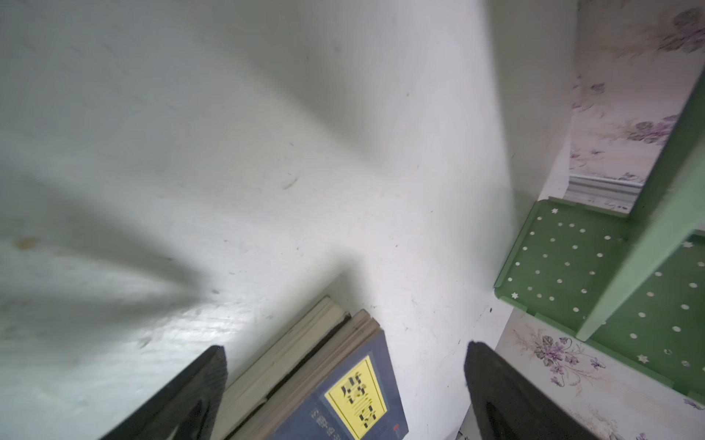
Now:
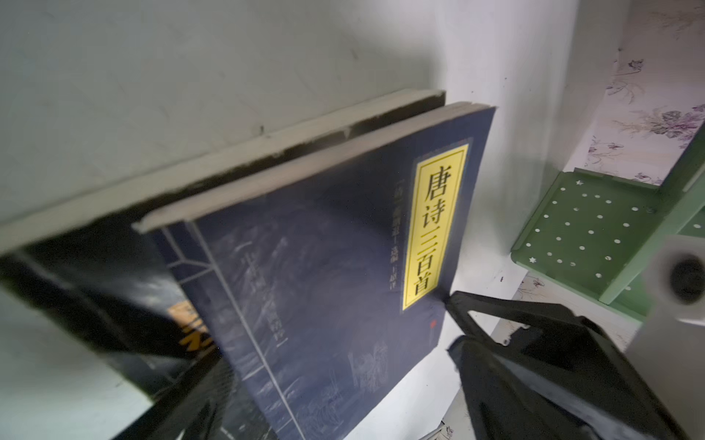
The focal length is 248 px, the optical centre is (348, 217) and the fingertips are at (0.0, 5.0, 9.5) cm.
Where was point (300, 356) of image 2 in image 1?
out of view
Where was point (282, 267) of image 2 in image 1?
out of view
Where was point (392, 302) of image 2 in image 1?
out of view
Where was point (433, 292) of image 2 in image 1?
[384, 415]
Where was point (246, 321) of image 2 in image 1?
out of view
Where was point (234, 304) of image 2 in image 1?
out of view
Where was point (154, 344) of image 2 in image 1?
out of view
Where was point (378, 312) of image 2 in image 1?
out of view
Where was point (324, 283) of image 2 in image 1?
out of view
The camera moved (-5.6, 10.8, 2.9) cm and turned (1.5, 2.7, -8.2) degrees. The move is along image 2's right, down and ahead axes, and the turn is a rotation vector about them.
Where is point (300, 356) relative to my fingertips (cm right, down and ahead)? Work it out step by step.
Match in image 1: out of view, so can't triangulate
Depth ≈ 10.7 cm
Right of the camera ≈ -2.1 cm
Down from the camera ≈ 5.6 cm
From the fingertips = (right, down, depth) - fingertips = (-2.1, 5.6, 10.7) - (0.0, 5.0, 9.5) = (-2.1, 0.6, 1.2) cm
Would the fingertips close on that exact spot? maybe
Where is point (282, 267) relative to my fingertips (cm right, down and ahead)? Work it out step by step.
Match in image 1: out of view, so can't triangulate
Depth ≈ 8.0 cm
Right of the camera = (x - centre x) · depth / focal length = (282 - 348) · 8.0 / 248 = -2.1 cm
Down from the camera = (y - centre y) · depth / focal length = (267 - 217) · 8.0 / 248 = 1.6 cm
From the fingertips = (right, down, depth) - fingertips = (-2.1, 1.6, 8.0) - (0.0, 5.0, 9.5) = (-2.1, -3.4, -1.5) cm
Would the fingertips close on that exact spot? no
